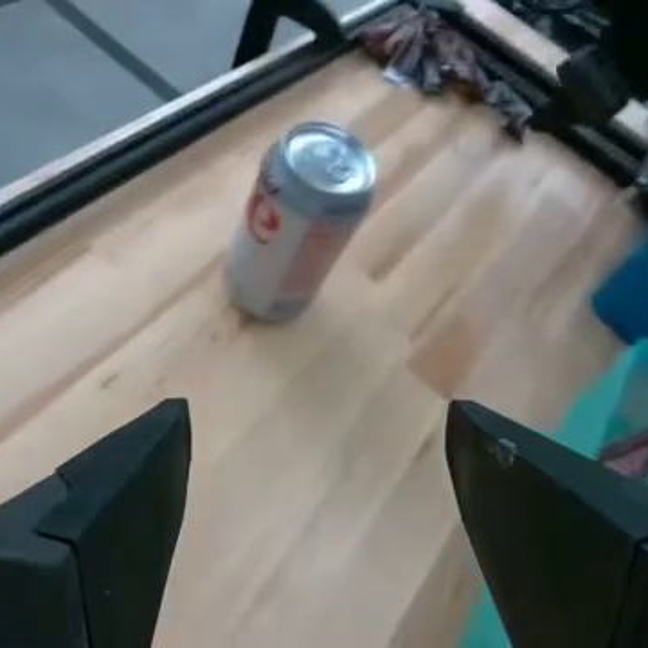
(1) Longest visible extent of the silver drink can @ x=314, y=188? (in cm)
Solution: 12.8 cm
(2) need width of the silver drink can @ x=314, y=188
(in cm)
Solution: 6.0 cm
